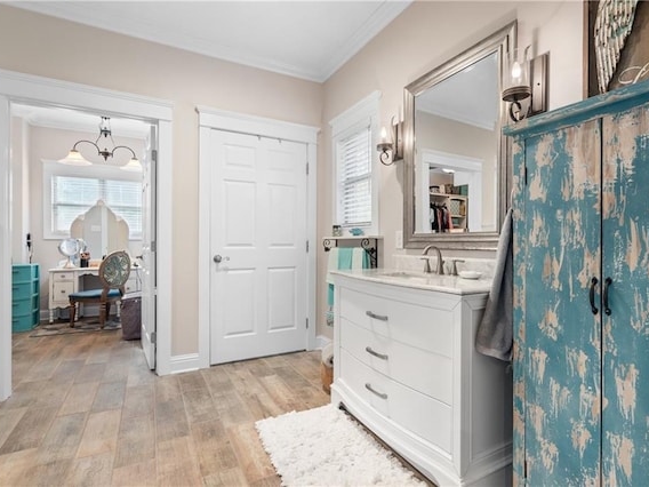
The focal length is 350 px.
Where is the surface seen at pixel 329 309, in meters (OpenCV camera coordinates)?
(0.05, 0.59, 3.10)

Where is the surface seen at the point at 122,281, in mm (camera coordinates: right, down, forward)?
(-2674, 510, 4644)

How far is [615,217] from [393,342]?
1057 millimetres

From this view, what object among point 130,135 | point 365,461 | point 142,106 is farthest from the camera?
point 130,135

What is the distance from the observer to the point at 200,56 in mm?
3108

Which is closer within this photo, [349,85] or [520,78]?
[520,78]

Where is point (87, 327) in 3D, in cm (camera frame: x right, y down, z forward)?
(-305, 108, 451)

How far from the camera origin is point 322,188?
3.62m

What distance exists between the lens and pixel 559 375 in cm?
118

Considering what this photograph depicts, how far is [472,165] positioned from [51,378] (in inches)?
138

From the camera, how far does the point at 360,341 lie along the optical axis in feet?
6.63

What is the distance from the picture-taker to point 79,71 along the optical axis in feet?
8.90

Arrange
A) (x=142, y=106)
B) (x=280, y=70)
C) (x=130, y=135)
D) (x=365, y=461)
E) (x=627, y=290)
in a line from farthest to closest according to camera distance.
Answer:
1. (x=130, y=135)
2. (x=280, y=70)
3. (x=142, y=106)
4. (x=365, y=461)
5. (x=627, y=290)

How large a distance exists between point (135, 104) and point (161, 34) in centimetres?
65

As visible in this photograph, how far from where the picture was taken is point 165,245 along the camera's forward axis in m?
2.94

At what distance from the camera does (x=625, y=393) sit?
39.7 inches

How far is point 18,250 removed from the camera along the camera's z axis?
183 inches

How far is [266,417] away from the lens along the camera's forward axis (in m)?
2.18

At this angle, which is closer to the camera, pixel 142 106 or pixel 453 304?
pixel 453 304

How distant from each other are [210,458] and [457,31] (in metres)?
2.75

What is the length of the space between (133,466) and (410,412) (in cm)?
138

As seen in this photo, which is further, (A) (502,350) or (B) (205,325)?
(B) (205,325)

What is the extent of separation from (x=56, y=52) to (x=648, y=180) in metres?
3.62
